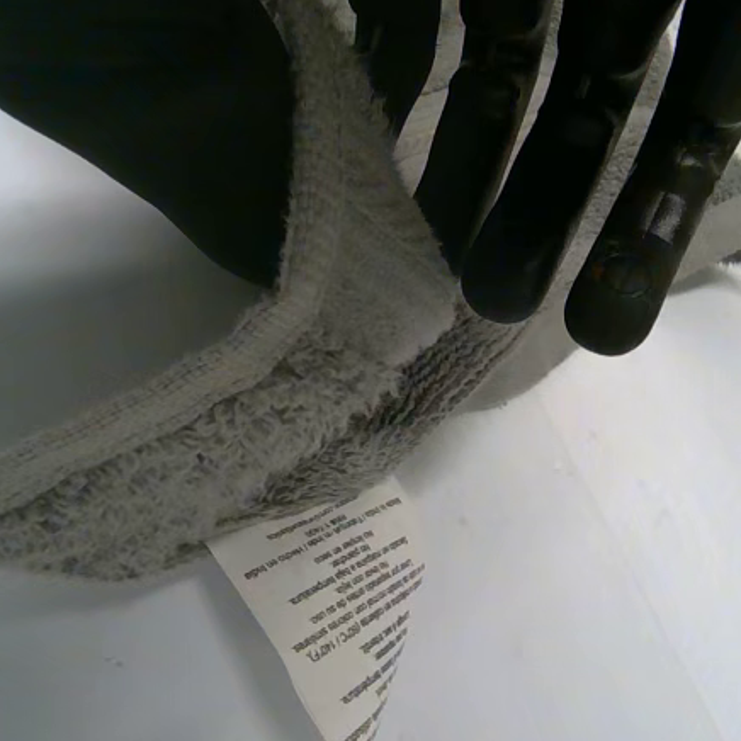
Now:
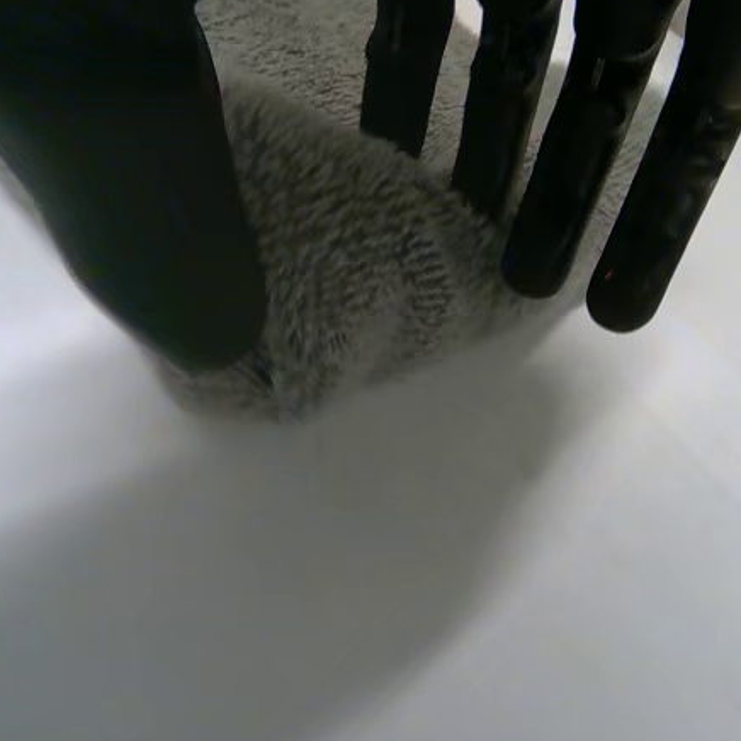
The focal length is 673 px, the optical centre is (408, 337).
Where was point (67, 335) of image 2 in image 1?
[5, 211]
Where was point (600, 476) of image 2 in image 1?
[473, 440]
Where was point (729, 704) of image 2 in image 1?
[518, 649]
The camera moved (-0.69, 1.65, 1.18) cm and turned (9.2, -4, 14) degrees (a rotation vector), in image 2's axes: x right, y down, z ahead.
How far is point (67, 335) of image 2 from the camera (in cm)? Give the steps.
Same point in image 1: (5, 211)
Lens distortion: small
With the camera's turn undone = (5, 211) rotated by (-9.2, 4, -14) degrees = (63, 413)
Disparity in y = 413 − 335 = 78 px
Pixels from centre = 413 − 337 = 76 px
Depth = (focal length × move down − pixels from centre × move ahead) / disparity = (673 × 1.65 − 76 × 1.18) / 78 = (1110.45 − 89.68) / 78 = 1020.77 / 78 = 13.1 cm
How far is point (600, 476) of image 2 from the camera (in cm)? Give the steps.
Same point in image 1: (473, 440)
Lens distortion: small
With the camera's turn undone = (473, 440) rotated by (-9.2, 4, -14) degrees = (561, 529)
Disparity in y = 529 − 476 = 53 px
Pixels from centre = 529 − 337 = 192 px
Depth = (focal length × move down − pixels from centre × move ahead) / disparity = (673 × 1.65 − 192 × 1.18) / 53 = (1110.45 − 226.56) / 53 = 883.89 / 53 = 16.7 cm
